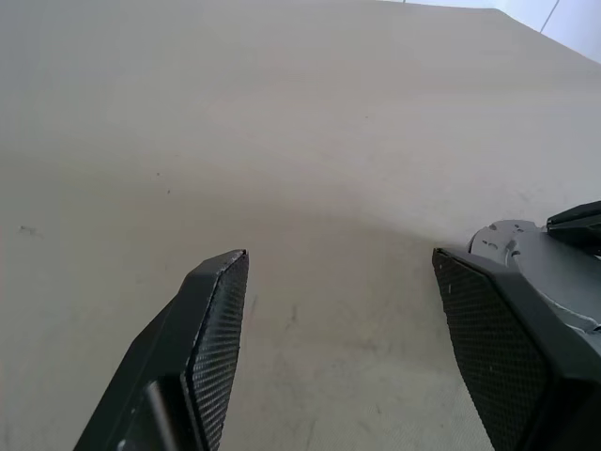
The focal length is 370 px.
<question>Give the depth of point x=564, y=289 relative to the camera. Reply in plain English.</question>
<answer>Point x=564, y=289 lies at roughly 19.0cm from the camera.</answer>
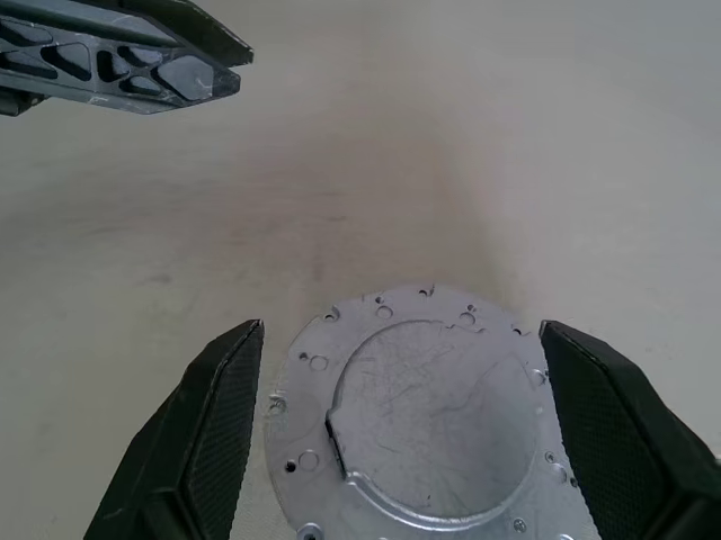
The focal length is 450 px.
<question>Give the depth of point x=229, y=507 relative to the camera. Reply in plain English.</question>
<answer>Point x=229, y=507 lies at roughly 7.5cm from the camera.</answer>
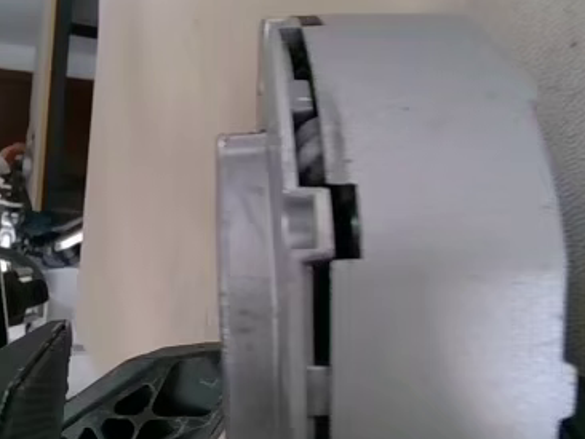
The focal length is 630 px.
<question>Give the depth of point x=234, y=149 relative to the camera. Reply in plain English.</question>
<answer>Point x=234, y=149 lies at roughly 7.9cm from the camera.</answer>
